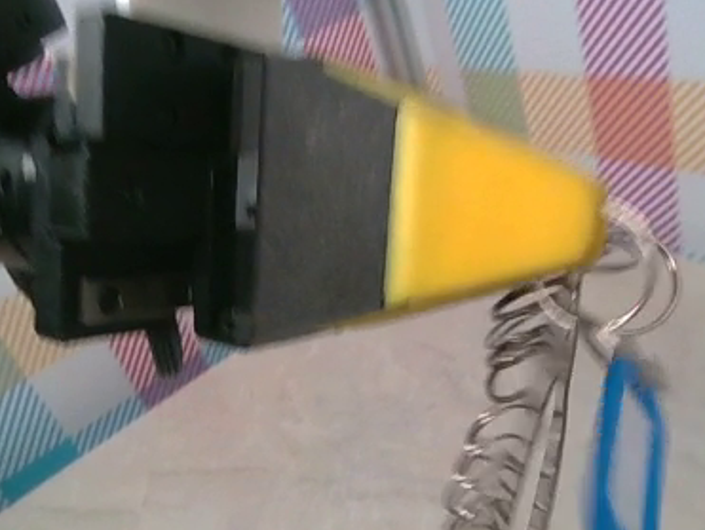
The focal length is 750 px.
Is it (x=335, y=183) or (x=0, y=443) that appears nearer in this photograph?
(x=335, y=183)

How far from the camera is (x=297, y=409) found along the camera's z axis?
0.70m

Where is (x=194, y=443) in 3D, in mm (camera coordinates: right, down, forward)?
(-150, 170, 698)

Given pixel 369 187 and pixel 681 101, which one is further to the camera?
pixel 681 101

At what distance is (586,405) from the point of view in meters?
0.59

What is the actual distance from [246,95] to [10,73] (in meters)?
0.09

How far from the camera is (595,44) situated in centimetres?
71.0

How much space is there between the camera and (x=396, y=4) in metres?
0.88

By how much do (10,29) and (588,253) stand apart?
0.16 metres

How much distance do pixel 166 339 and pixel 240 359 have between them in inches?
24.98

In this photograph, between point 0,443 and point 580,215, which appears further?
point 0,443

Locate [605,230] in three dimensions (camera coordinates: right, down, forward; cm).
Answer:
(4.5, -0.6, 13.6)

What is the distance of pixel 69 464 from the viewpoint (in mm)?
799

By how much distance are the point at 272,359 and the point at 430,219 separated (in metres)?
0.67

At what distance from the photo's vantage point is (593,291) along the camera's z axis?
2.356 ft

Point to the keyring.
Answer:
(647, 293)

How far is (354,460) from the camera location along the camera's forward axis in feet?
2.03

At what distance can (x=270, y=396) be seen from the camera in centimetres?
72.8
